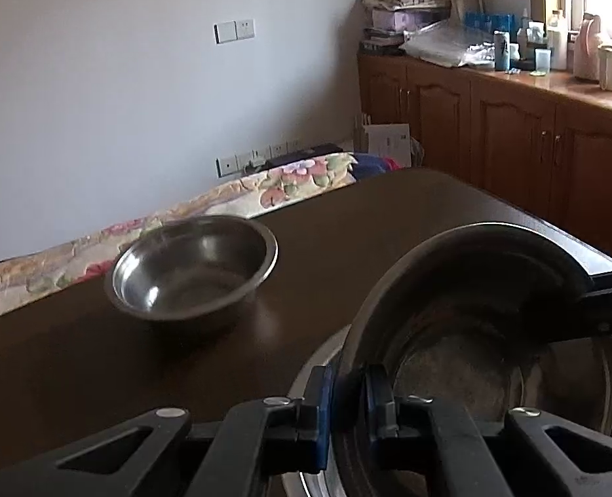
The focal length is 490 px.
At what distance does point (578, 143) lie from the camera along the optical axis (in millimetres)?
1171

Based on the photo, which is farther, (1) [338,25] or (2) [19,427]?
(1) [338,25]

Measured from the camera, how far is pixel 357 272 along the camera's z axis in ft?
1.160

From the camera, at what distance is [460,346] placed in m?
0.174

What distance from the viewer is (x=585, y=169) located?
1179mm

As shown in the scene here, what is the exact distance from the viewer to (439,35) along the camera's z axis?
1.664 m

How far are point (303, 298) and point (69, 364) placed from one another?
172 millimetres

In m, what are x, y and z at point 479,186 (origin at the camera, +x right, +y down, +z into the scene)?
(0.609, -0.223, 1.625)

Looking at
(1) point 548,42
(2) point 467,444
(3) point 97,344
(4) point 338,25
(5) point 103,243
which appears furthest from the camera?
(4) point 338,25

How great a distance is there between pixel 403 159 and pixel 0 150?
5.328ft

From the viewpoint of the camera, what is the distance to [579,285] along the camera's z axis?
155 millimetres

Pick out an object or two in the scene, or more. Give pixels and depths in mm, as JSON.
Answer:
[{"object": "floral cloth", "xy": [40, 262], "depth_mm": 1123}, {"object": "dark wooden table", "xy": [20, 367], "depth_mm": 299}, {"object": "steel bowl", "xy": [466, 295], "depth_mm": 170}]

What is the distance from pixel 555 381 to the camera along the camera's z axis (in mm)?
165

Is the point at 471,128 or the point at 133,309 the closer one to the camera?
the point at 133,309

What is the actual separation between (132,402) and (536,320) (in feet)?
0.744

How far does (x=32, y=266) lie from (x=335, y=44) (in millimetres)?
1522

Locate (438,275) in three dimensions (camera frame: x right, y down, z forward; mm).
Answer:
(45, 9, 162)

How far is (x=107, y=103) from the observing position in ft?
5.576
